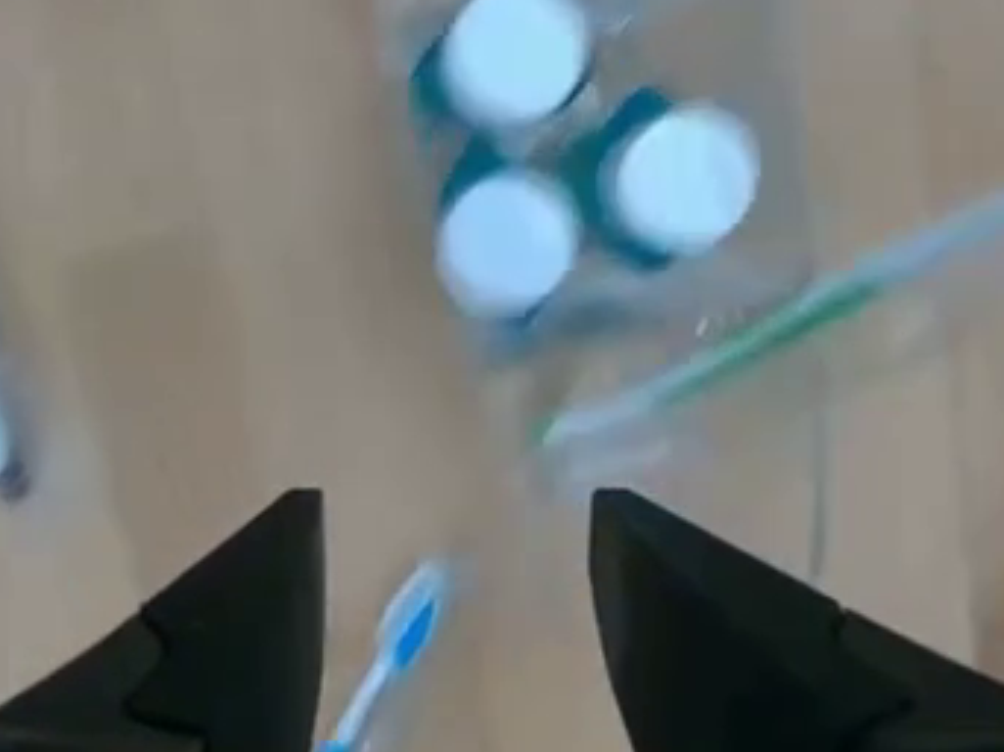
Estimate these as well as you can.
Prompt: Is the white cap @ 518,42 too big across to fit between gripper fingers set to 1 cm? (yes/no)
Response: yes

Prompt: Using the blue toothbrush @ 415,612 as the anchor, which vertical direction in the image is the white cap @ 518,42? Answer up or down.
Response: up

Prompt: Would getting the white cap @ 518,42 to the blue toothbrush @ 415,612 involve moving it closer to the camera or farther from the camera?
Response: farther

